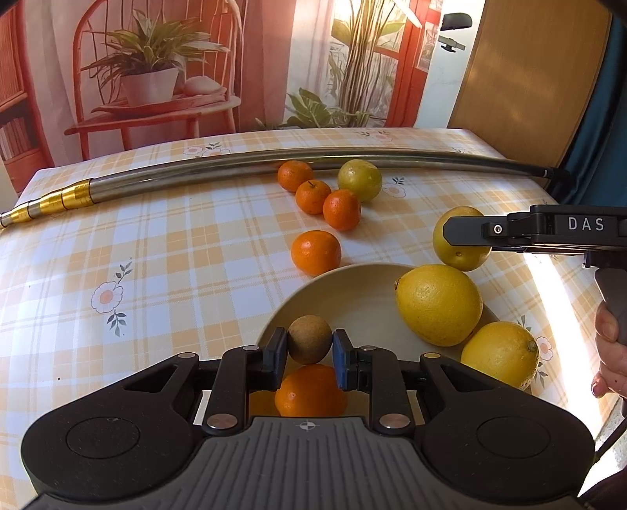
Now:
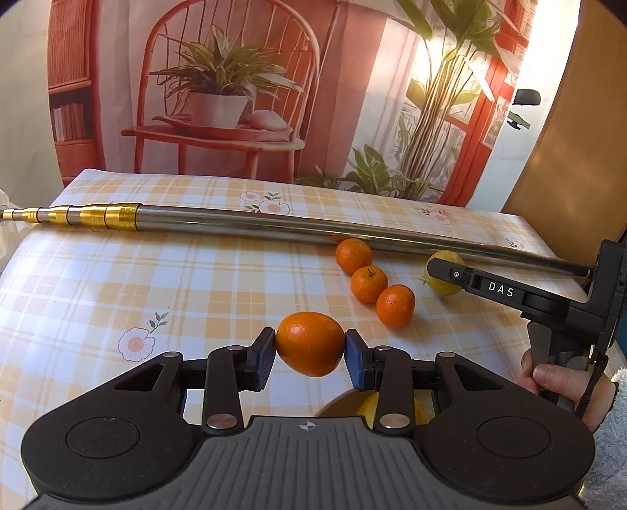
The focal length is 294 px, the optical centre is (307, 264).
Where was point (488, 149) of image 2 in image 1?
[423, 72]
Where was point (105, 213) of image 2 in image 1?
[61, 196]
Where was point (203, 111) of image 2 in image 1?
[138, 91]
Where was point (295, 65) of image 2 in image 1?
[218, 28]
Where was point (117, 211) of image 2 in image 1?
[72, 191]
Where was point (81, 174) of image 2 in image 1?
[34, 177]
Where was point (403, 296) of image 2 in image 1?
[345, 197]
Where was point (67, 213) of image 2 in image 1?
[28, 208]
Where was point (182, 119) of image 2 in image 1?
[119, 104]
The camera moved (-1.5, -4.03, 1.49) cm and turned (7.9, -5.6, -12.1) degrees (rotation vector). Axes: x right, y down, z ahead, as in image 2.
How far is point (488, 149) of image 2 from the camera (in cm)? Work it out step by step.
In image 1: (423, 72)
Lens distortion: too large to triangulate
Estimated depth: about 63.8 cm
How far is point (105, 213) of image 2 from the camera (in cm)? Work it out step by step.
In image 1: (61, 196)
Lens distortion: too large to triangulate
Estimated depth: about 25.8 cm
